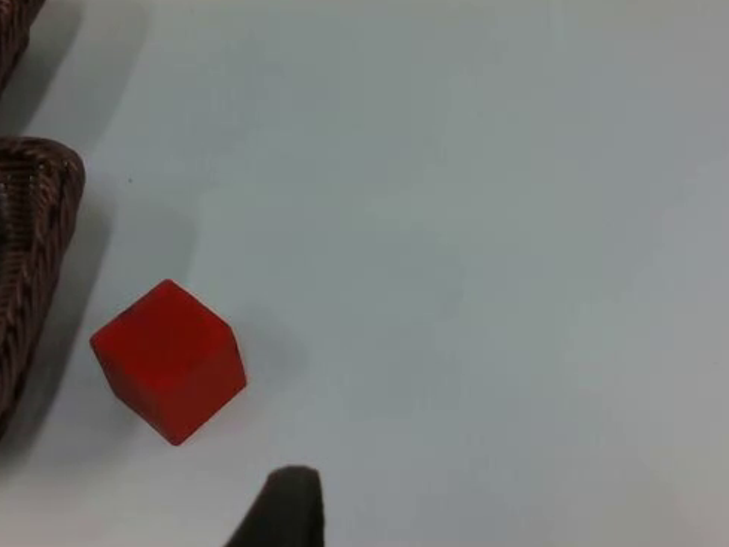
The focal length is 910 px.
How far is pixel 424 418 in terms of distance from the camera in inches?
17.40

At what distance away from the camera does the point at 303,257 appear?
20.22 inches

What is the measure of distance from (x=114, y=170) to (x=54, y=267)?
0.460 ft

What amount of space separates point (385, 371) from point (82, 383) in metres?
0.154

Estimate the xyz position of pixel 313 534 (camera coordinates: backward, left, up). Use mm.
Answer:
(-97, 5, -28)

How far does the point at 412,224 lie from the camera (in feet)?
1.726

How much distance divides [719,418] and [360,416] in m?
0.171

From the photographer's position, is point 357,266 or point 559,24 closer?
point 357,266

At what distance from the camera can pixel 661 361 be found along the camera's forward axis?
0.458 metres

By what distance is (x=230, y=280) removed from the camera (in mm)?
504

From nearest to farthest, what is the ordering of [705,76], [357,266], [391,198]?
1. [357,266]
2. [391,198]
3. [705,76]

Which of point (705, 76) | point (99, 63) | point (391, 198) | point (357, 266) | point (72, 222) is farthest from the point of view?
point (99, 63)

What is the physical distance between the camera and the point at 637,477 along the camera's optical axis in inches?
16.41

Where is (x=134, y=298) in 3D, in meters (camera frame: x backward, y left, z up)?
(-0.499, 0.126, -0.014)

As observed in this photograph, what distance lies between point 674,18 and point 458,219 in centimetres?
24.8

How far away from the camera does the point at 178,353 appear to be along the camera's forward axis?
413 millimetres

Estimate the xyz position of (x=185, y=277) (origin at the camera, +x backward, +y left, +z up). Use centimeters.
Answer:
(-50.7, 10.0, -0.3)

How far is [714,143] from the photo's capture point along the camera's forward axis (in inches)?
21.98

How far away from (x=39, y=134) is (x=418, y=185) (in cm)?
24.9

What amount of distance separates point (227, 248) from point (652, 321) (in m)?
0.236

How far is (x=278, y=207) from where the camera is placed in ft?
1.771

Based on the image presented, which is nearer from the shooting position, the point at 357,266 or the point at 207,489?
the point at 207,489

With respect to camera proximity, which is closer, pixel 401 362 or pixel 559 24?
pixel 401 362
